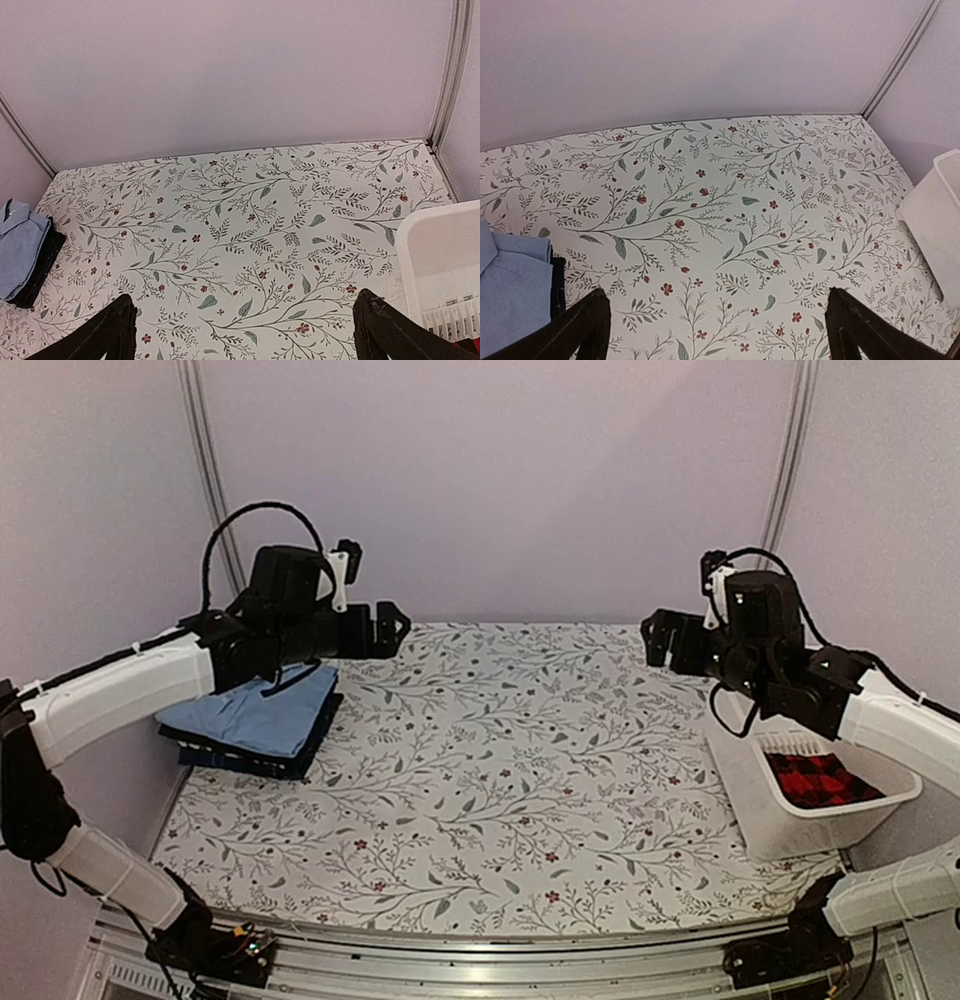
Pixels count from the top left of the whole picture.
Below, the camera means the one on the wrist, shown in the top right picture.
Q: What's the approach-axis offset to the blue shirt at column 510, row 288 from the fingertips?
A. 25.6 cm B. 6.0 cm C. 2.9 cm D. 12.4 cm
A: B
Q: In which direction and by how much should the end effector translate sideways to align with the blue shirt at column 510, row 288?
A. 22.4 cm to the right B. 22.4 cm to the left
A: B
